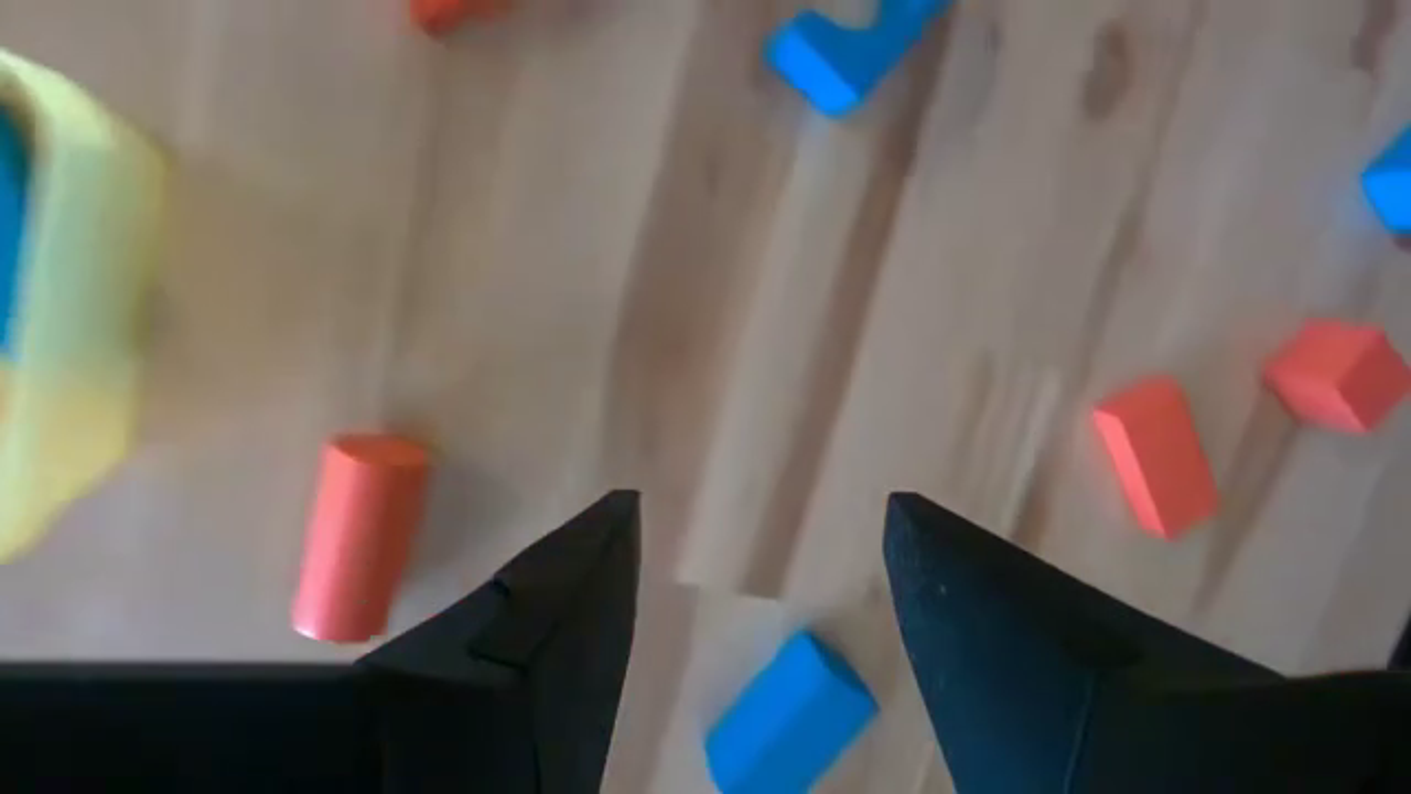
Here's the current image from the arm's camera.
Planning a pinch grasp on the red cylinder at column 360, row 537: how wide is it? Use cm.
Roughly 3.1 cm.

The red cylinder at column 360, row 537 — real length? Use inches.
Roughly 2.6 in.

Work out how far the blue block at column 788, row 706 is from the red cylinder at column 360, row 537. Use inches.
Roughly 6.1 in.

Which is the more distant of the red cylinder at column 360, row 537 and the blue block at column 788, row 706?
The blue block.

